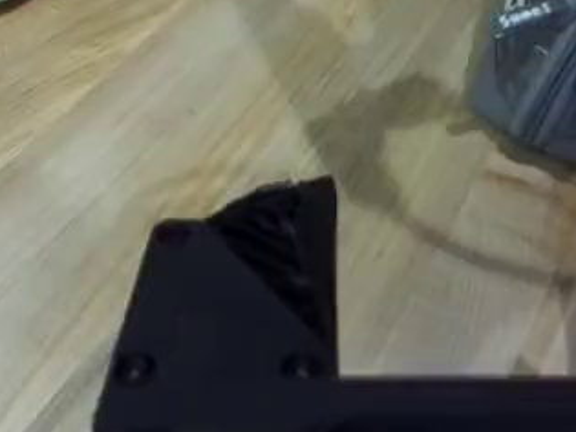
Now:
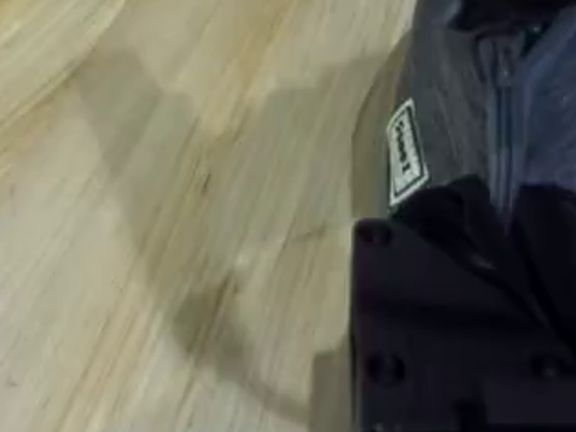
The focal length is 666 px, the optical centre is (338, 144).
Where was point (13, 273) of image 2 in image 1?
[202, 48]
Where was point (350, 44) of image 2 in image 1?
out of view
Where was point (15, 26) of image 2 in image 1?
out of view
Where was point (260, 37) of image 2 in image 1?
out of view
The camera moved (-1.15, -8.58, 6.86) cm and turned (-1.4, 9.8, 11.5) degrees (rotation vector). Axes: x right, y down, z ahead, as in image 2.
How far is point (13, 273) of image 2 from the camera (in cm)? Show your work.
In image 1: (202, 48)
Lens distortion: small
With the camera's turn undone = (202, 48) rotated by (1.4, -9.8, -11.5) degrees = (58, 68)
Parallax in y = 68 - 273 = -205 px
Pixels from centre = 68 - 144 = -76 px
Depth = (focal length * move down - pixels from centre * move ahead) / parallax = (666 * (-8.58) - (-76) * 6.86) / (-205) = (-5714.28 - (-521.36)) / (-205) = -5192.92 / (-205) = 25.3 cm
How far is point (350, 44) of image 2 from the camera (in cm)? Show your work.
In image 1: out of view, so can't triangulate
Depth ≈ 33.2 cm
